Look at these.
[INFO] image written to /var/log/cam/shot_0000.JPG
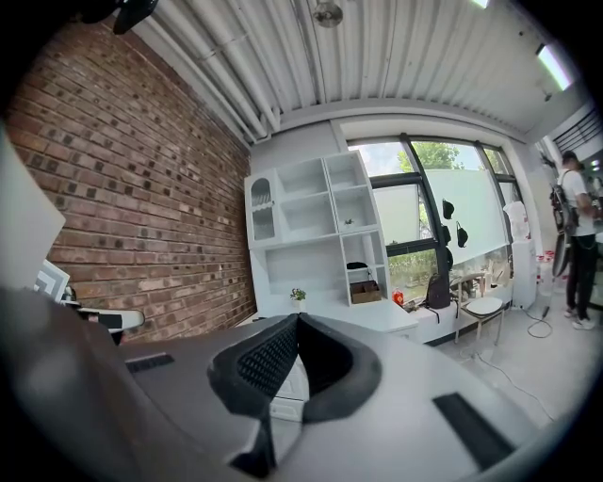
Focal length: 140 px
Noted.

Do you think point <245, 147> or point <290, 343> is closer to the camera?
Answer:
point <290, 343>
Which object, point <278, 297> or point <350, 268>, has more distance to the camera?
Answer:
point <278, 297>
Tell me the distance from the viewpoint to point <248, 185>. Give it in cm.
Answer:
111.3 cm
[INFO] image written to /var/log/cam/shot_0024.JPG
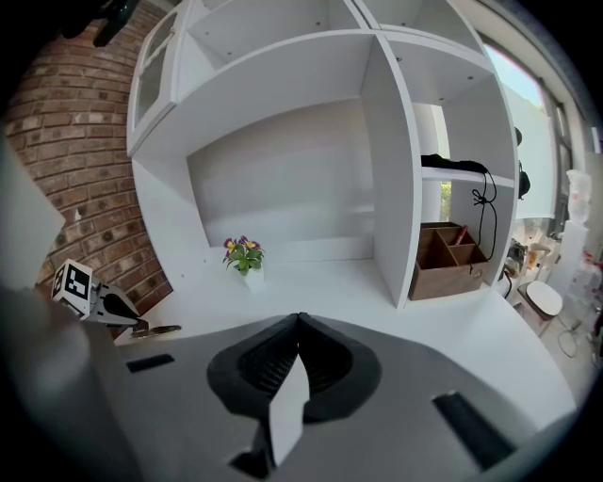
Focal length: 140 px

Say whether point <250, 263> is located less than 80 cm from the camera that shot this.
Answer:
yes
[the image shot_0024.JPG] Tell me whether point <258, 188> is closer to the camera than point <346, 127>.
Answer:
no
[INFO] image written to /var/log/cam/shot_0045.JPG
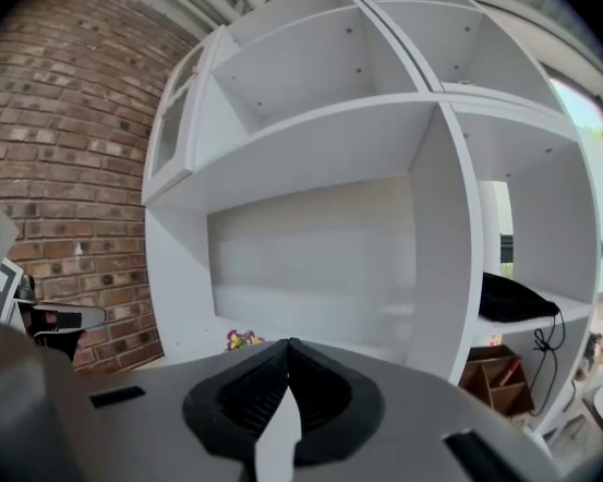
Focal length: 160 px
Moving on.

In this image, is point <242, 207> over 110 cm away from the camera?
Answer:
no
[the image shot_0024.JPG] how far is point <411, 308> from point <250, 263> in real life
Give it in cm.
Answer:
37.3 cm
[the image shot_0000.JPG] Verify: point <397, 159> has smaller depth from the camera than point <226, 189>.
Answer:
no
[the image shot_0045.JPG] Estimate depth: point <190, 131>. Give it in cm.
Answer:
26.8 cm
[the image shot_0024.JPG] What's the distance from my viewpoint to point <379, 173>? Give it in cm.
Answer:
29.2 cm
